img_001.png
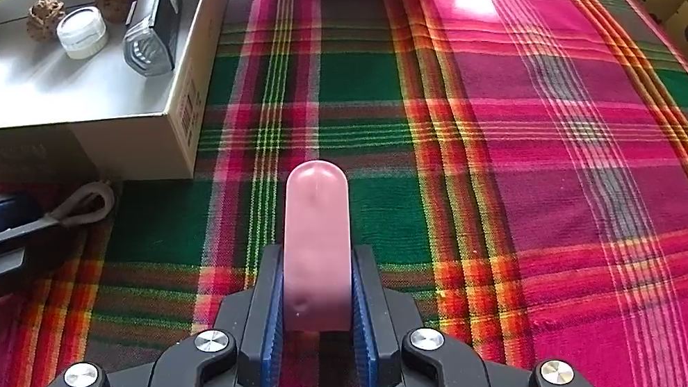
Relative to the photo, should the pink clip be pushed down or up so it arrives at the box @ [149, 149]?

Up

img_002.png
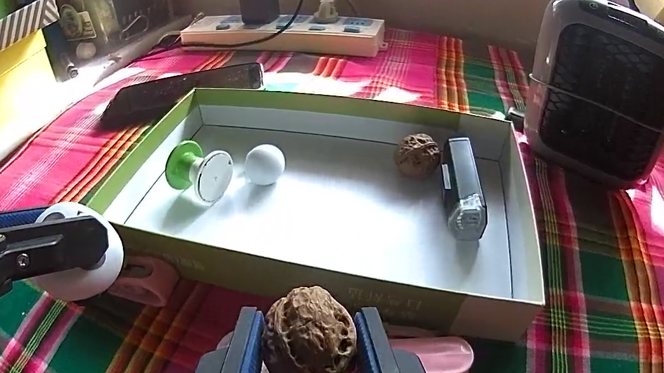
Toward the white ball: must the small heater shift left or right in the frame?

Left

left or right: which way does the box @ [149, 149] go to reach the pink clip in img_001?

Right

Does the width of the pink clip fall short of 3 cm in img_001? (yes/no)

Yes

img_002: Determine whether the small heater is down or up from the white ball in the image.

Up

